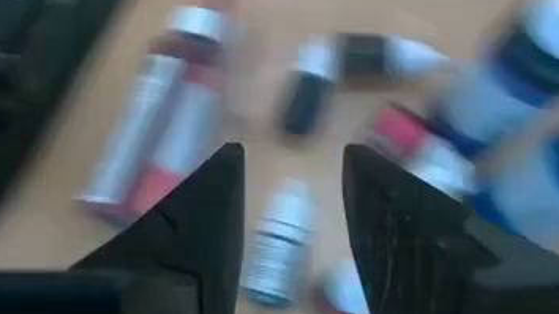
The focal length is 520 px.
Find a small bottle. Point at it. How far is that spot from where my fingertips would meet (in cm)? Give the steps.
Where the fingertips would meet: at (298, 176), depth ≈ 10.9 cm
Small bottle: at (281, 246), depth ≈ 20.2 cm
Ahead = object depth - fingertip depth = 20.2 - 10.9 = 9.3 cm
Right of the fingertips ≈ 0.3 cm
Down from the fingertips ≈ 4.4 cm
Total distance = √(ahead² + right² + down²) = √(9.3² + 0.3² + 4.4²) = 10.3 cm
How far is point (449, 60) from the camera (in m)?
0.251
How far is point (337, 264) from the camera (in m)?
0.202
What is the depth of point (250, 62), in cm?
24.1
